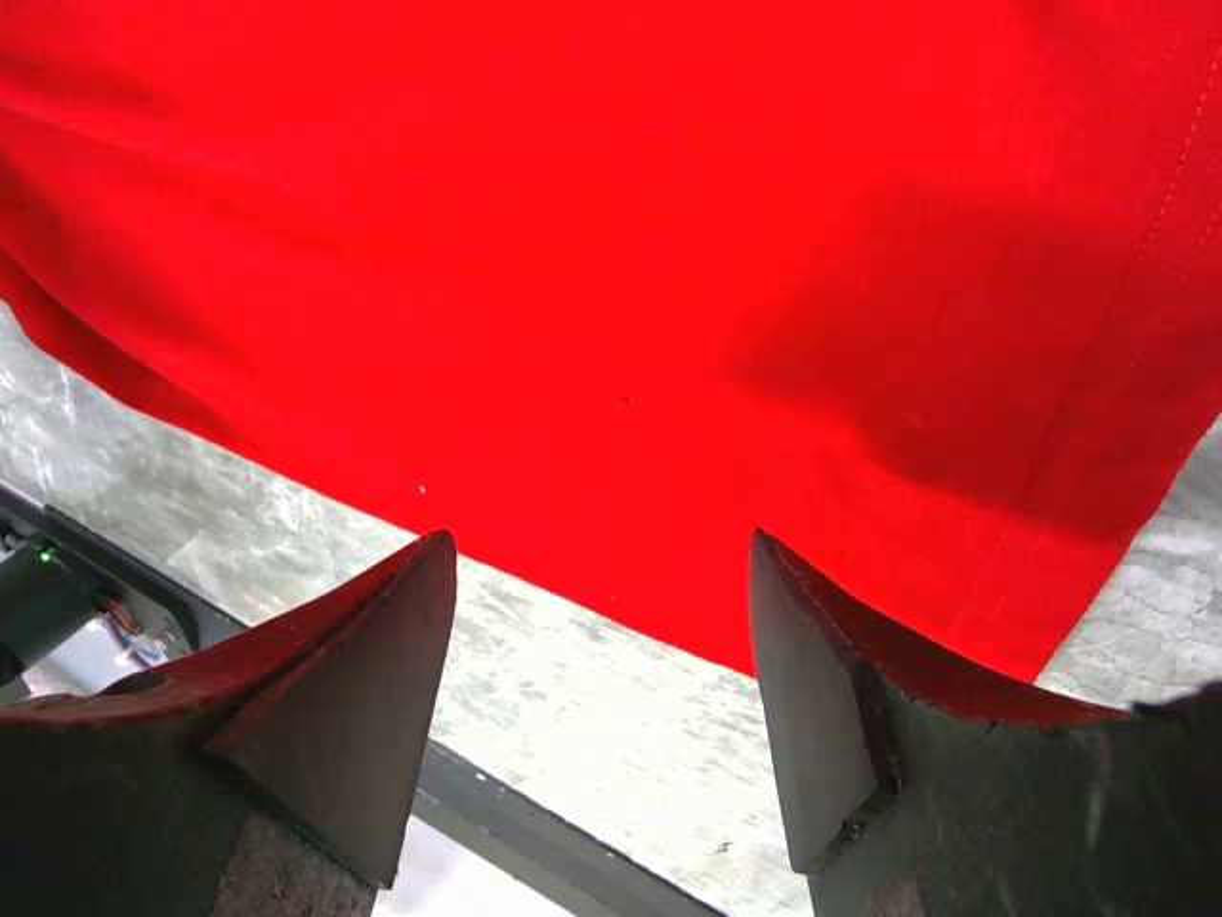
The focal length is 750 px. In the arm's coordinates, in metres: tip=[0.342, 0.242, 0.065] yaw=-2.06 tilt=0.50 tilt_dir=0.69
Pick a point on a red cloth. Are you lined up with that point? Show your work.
Red cloth: pixel (596, 287)
Going straight down, the gripper lands at: (697, 415)
Gap right in the image ≈ -0.027 m
Gap up in the image ≈ 0.029 m
Image right, in the arm's axes = (cos(yaw), sin(yaw)) = (cos(-2.06), sin(-2.06)) = (-0.470, -0.883)
Image up, in the arm's axes = (-sin(yaw), cos(yaw)) = (0.883, -0.470)
Move = gap right × image right + gap up × image up = -0.027 × (-0.470, -0.883) + 0.029 × (0.883, -0.470) = (0.038, 0.010) m
Goal = tip + move = (0.342, 0.242) + (0.038, 0.010) = (0.380, 0.252) m
Distance to move = √(0.038² + 0.010²) = 0.039 m
Lined up (within 0.02 m)? 0.039 ≥ 0.02, so no
